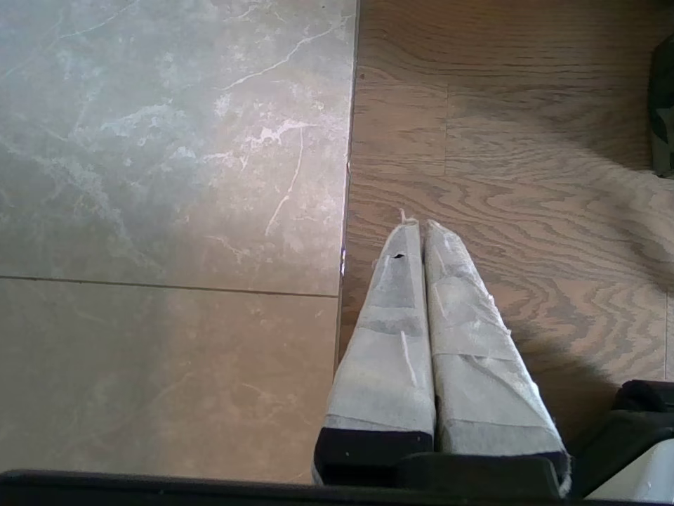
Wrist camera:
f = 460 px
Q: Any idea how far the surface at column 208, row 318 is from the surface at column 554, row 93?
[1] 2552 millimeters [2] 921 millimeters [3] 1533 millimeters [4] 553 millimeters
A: [4] 553 millimeters
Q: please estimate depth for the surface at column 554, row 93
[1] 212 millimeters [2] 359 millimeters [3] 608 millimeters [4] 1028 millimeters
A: [3] 608 millimeters
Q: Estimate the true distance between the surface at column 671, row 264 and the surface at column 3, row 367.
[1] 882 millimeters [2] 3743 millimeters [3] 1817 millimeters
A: [1] 882 millimeters
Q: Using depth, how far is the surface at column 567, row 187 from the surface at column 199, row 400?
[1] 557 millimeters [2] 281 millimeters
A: [1] 557 millimeters
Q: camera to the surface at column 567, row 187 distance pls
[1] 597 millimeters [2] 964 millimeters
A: [1] 597 millimeters
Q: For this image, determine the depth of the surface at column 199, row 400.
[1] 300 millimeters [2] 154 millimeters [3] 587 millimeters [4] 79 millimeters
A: [3] 587 millimeters
